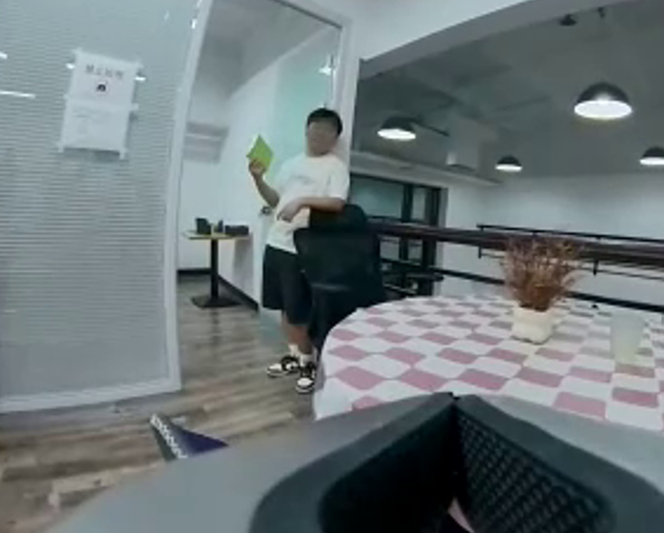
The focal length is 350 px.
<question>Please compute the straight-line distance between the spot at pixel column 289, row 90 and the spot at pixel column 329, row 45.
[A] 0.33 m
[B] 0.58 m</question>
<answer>B</answer>
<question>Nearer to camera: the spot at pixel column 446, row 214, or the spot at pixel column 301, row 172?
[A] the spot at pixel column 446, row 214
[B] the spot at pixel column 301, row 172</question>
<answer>B</answer>
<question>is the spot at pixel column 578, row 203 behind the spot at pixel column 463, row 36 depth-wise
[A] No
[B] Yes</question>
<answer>B</answer>
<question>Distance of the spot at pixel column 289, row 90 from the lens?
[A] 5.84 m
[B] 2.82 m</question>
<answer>B</answer>
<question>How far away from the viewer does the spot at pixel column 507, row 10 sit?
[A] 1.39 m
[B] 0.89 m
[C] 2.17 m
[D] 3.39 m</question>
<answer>A</answer>
